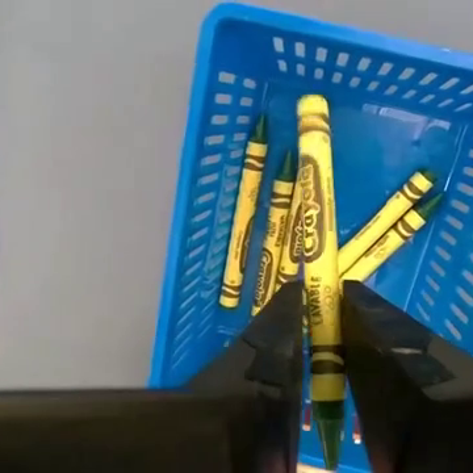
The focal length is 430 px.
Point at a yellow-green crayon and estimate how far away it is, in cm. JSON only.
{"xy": [256, 146], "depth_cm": 17.9}
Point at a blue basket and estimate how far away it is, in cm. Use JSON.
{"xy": [467, 116], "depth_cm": 16.8}
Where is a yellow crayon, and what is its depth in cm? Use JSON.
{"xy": [417, 185], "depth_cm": 17.5}
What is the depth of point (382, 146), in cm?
18.1
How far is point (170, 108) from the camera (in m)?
0.19
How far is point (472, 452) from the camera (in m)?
0.05
